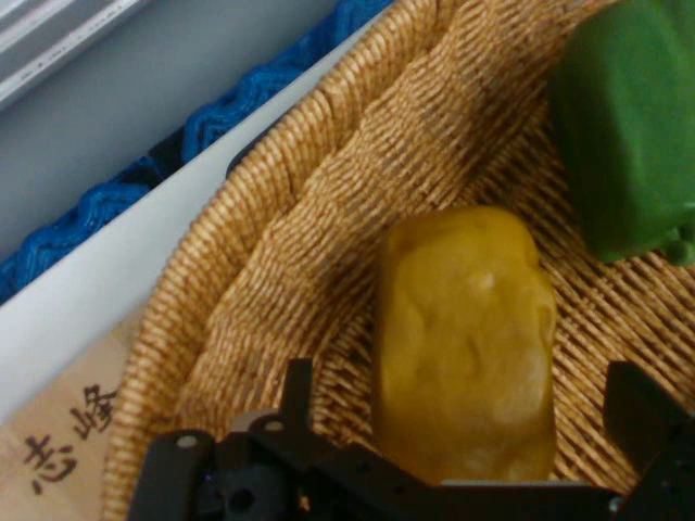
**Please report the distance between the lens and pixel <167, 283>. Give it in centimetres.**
16.4cm.

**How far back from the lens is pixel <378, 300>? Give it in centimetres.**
19.9cm.

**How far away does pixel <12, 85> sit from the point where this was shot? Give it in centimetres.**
36.1cm.

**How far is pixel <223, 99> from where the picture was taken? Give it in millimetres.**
514mm.

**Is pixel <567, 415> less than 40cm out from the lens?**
Yep.

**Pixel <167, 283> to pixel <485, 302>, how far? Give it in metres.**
0.087m.

